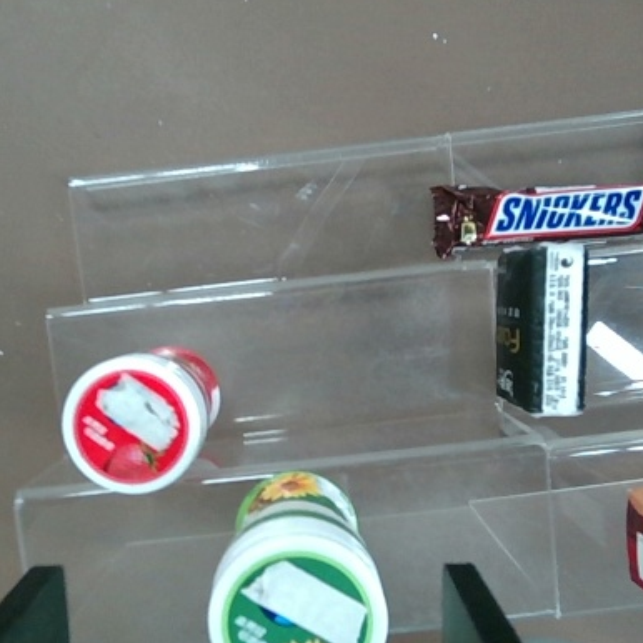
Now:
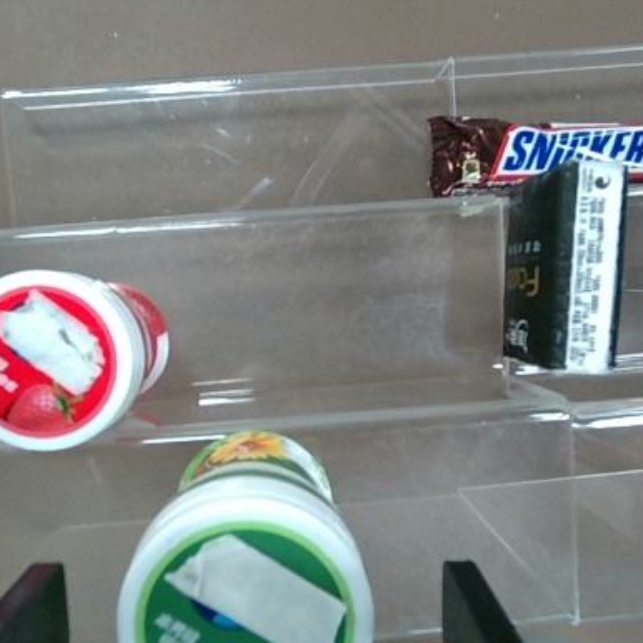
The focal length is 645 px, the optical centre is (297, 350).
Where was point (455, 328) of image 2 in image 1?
[456, 373]
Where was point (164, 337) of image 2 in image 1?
[216, 391]
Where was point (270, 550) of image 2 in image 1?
[313, 571]
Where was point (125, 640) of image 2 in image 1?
[215, 635]
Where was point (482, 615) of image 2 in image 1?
on the gripper
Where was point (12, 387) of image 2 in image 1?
[110, 446]
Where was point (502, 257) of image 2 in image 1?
[493, 313]
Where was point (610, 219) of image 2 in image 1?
[574, 291]
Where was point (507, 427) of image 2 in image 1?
[495, 462]
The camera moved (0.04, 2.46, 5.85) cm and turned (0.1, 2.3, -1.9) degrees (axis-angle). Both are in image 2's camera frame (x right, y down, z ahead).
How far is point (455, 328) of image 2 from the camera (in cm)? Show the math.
Match in image 1: (456, 373)
Lens distortion: small
Corrected for the turn = (456, 373) rotated by (-0.1, -2.3, 1.9) degrees = (428, 379)
Parallax in y = 379 − 328 = 51 px
Pixels from centre = 379 − 350 = 29 px
Depth = (focal length × move down − pixels from centre × move ahead) ÷ parallax = (645 × 2.46 − 29 × 5.85) ÷ 51 = (1586.7 − 169.65) ÷ 51 = 1417.05 ÷ 51 = 27.8 cm
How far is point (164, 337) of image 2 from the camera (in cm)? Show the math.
Match in image 1: (216, 391)
Lens distortion: small
Corrected for the turn = (216, 391) rotated by (-0.1, -2.3, 1.9) degrees = (188, 389)
Parallax in y = 389 − 337 = 52 px
Pixels from centre = 389 − 350 = 39 px
Depth = (focal length × move down − pixels from centre × move ahead) ÷ parallax = (645 × 2.46 − 39 × 5.85) ÷ 52 = (1586.7 − 228.15) ÷ 52 = 1358.55 ÷ 52 = 26.1 cm
